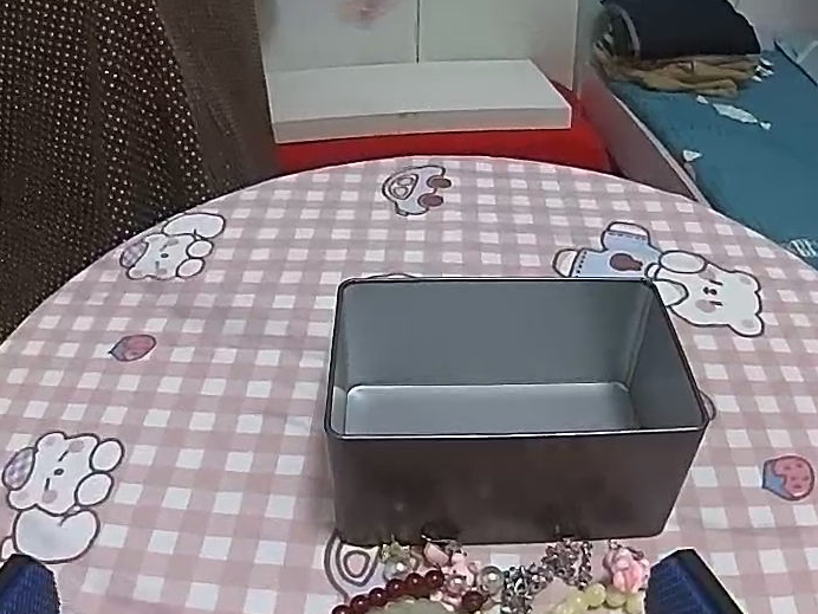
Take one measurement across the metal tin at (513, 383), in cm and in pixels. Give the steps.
True size: about 11.7 cm
Edges: (513, 278), (515, 542)
Apparent size = sqrt((515 - 513)^2 + (542 - 278)^2) = 264 px
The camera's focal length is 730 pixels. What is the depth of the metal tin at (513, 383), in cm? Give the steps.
Depth = focal length * true size / apparent size = 730 * 11.7 / 264 = 32.4 cm
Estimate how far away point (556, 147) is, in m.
1.391
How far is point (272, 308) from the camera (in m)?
0.425
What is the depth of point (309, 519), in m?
0.313
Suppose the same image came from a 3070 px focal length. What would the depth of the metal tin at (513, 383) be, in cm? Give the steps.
Depth = focal length * true size / apparent size = 3070 * 11.7 / 264 = 136.1 cm
